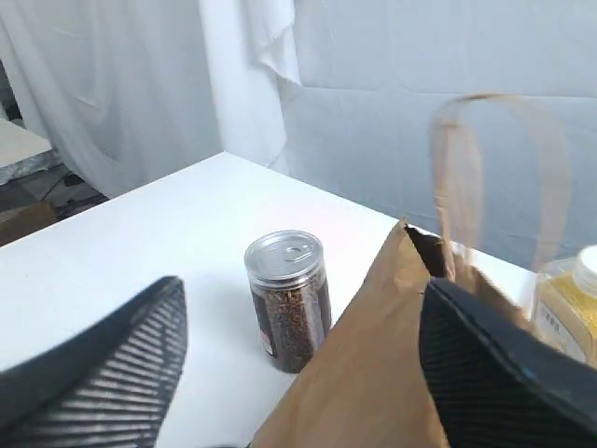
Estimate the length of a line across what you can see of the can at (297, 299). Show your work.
Real span ≈ 7.0 cm
Edge pixels: (254, 308), (328, 294)
Apparent span = sqrt((328 - 254)^2 + (308 - 294)^2) = 75 px
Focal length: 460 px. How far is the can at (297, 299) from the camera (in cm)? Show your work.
Distance from the camera = focal length * real span / apparent span = 460 * 7.0 / 75 = 42.9 cm
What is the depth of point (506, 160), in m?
0.763
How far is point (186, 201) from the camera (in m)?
0.826
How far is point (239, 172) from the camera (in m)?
0.897
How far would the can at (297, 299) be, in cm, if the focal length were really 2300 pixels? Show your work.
Distance from the camera = focal length * real span / apparent span = 2300 * 7.0 / 75 = 214.7 cm
